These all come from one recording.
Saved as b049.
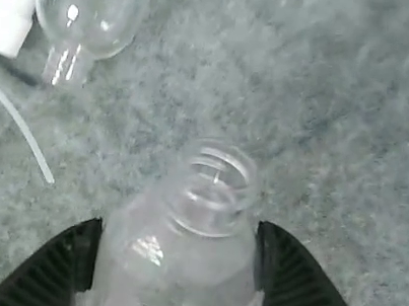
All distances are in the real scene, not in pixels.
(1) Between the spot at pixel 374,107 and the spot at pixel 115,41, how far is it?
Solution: Around 12.9 cm
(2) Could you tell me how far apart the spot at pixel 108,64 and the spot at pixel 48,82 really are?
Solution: Around 2.9 cm
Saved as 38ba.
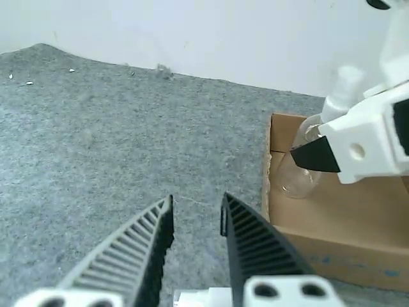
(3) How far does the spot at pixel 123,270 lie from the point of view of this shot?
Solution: Around 8.8 cm
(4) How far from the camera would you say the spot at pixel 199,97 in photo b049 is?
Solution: Around 22.3 cm
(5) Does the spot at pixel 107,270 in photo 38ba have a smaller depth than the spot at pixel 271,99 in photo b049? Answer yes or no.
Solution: Yes
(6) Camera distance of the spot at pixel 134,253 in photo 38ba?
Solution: Around 9.5 cm
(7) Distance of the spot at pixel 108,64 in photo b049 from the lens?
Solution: Around 21.2 cm
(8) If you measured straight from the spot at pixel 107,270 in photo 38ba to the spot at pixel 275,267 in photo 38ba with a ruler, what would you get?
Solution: Around 5.1 cm
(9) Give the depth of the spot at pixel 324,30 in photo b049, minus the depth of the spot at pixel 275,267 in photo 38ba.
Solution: 13.1 cm
